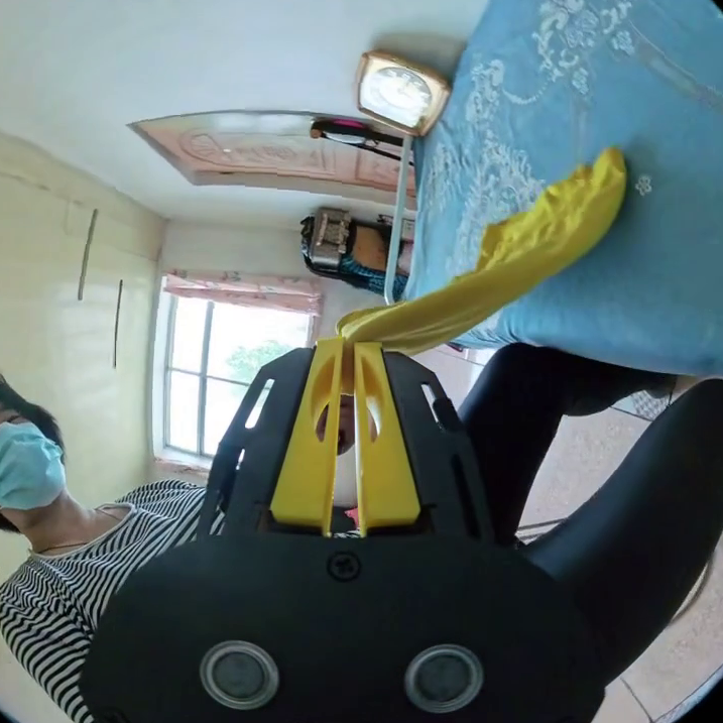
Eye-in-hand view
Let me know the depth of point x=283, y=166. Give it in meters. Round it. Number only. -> 2.33
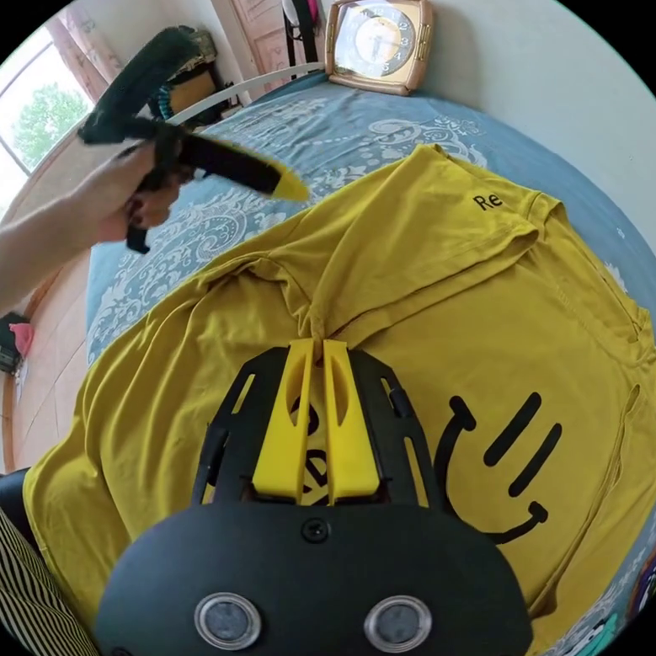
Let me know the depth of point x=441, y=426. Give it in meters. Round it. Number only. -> 0.19
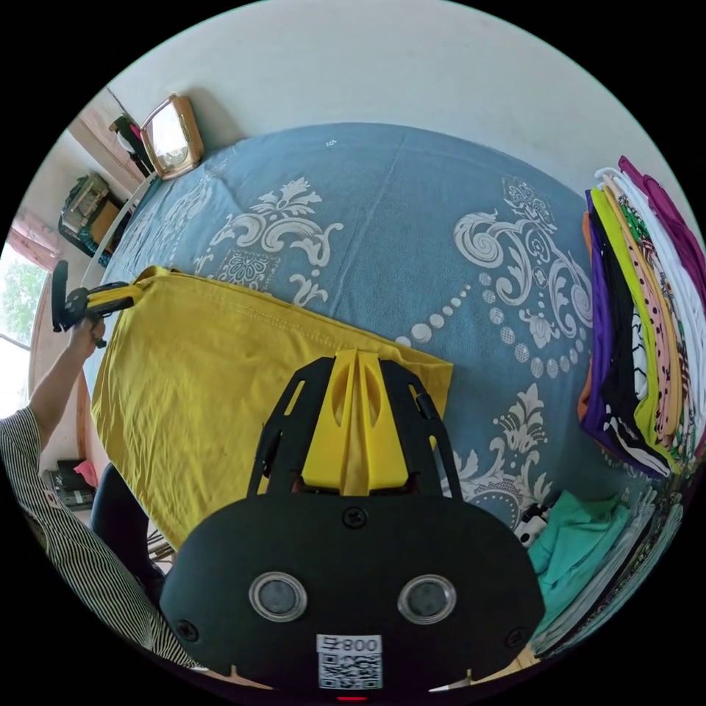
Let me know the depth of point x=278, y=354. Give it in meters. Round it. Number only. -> 0.26
